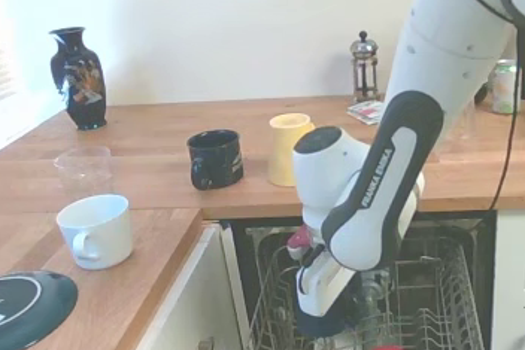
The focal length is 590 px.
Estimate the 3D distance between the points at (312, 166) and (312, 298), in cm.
20.0
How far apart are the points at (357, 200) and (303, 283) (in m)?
0.194
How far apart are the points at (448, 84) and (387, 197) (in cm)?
14.8
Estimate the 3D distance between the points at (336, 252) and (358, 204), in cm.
17.8
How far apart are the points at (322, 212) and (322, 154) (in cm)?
9.1
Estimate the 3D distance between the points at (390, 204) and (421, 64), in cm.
16.6
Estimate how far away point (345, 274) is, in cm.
90.2
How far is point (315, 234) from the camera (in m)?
0.848
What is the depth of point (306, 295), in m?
0.849
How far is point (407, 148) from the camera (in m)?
0.652
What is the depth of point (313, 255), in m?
0.847
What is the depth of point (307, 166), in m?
0.784
